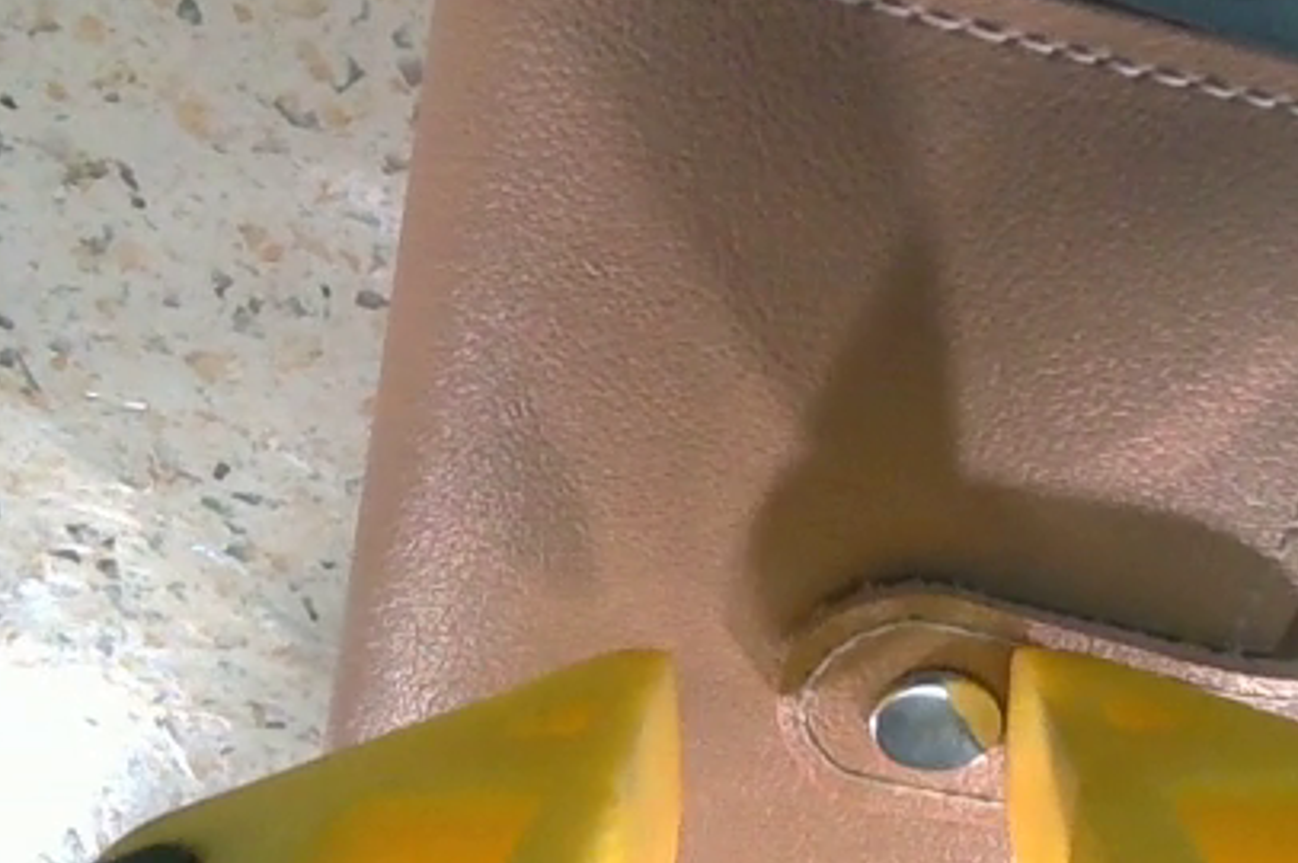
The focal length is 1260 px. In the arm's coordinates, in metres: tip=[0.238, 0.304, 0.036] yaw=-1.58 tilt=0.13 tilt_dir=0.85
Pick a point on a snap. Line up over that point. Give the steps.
Snap: pixel (938, 720)
Going straight down, the gripper lands at: (841, 714)
Error right in the picture ≈ 0.007 m
Error up in the picture ≈ 0.001 m
Picture right, in the arm's axes = (cos(yaw), sin(yaw)) = (cos(-1.58), sin(-1.58)) = (-0.009, -1.000)
Picture up, in the arm's axes = (-sin(yaw), cos(yaw)) = (1.000, -0.009)
Move = error right × picture right + error up × picture up = 0.007 × (-0.009, -1.000) + 0.001 × (1.000, -0.009) = (0.001, -0.007) m
New position = tip + move = (0.238, 0.304) + (0.001, -0.007) = (0.239, 0.297) m
Length of the move = √(0.001² + (-0.007)²) = 0.007 m
Already lined up (within 0.02 m)? 0.007 < 0.02, so yes
